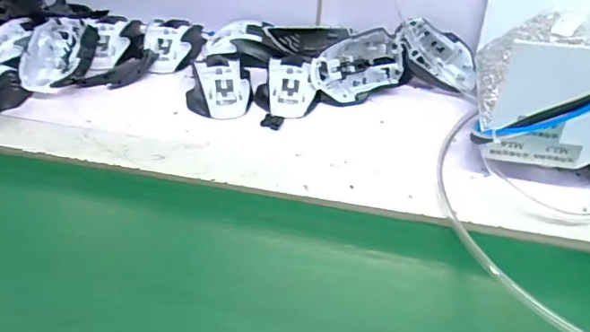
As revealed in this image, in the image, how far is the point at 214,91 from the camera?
1.859ft

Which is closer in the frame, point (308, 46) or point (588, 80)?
point (588, 80)

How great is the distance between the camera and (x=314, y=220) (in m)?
0.446

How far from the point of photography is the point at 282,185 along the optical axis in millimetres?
486

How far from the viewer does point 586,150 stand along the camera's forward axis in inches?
18.42

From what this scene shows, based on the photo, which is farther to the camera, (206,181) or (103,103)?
(103,103)

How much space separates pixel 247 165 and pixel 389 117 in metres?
0.183

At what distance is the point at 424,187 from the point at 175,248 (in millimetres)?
236

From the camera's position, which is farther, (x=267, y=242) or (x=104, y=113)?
(x=104, y=113)

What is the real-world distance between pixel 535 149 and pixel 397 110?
165 millimetres

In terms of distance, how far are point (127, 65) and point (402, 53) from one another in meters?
0.335

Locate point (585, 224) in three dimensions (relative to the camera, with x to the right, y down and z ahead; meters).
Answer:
(0.261, 0.053, 0.458)

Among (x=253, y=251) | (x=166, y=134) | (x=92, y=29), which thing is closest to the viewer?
(x=253, y=251)

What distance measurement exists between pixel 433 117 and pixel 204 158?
26.4 cm

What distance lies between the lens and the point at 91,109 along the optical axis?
564 mm

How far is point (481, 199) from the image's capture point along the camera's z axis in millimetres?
475

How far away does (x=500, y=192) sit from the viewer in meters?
0.482

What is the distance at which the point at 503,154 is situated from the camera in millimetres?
487

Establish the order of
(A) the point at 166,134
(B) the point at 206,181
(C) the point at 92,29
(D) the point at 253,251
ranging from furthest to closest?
(C) the point at 92,29
(A) the point at 166,134
(B) the point at 206,181
(D) the point at 253,251

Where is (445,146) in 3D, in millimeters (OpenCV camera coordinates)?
(159, -20, 538)

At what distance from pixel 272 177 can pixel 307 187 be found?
0.037 metres

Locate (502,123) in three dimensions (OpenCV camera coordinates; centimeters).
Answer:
(19.1, -3.9, 47.0)

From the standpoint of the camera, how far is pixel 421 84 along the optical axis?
644mm
